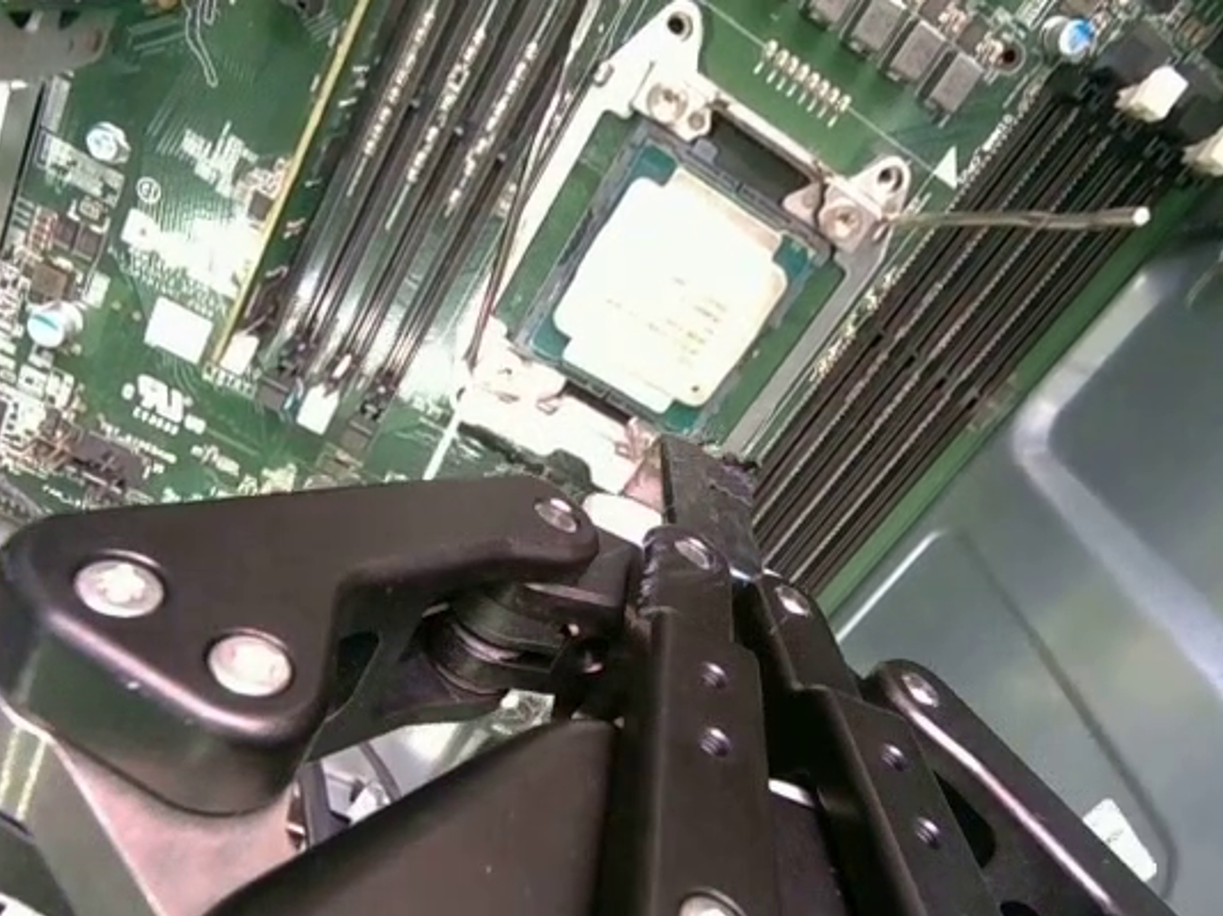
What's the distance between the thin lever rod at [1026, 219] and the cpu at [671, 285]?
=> 3.1 in.
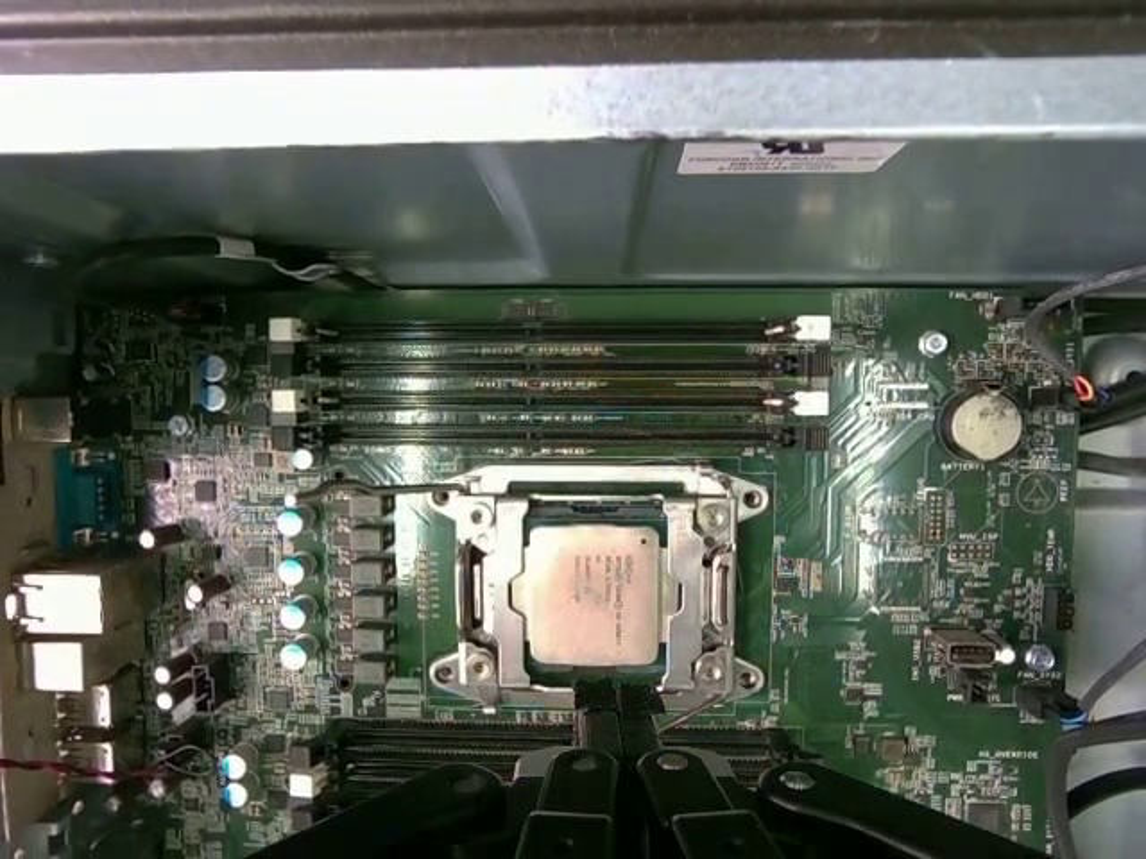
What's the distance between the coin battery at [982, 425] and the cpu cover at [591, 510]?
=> 4.6 in.
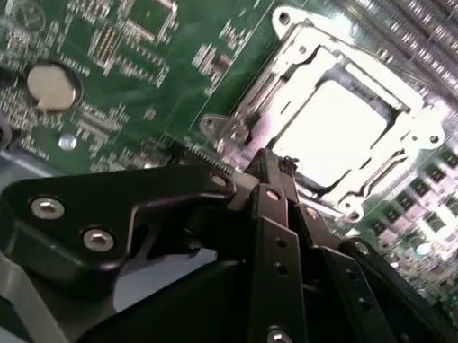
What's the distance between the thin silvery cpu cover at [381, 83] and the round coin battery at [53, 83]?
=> 5.6 in.
